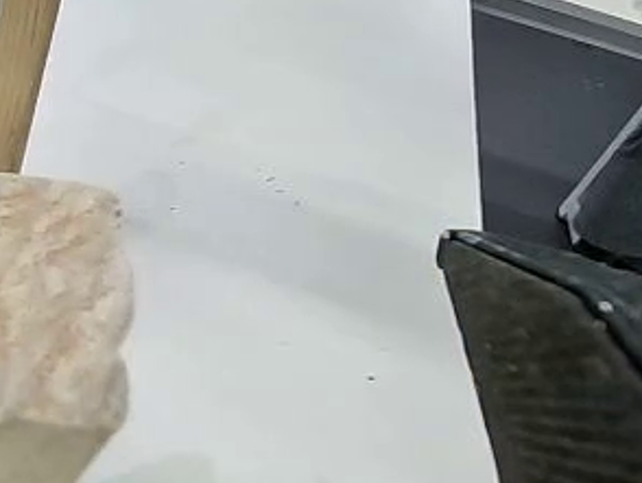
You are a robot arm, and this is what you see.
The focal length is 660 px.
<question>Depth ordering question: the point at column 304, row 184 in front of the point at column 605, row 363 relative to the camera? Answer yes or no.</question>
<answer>No</answer>
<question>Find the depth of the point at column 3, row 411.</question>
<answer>8.8 centimetres</answer>
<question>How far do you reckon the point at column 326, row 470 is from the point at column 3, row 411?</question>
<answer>23.4 centimetres</answer>
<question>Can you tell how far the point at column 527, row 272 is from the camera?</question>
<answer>8.1 centimetres</answer>
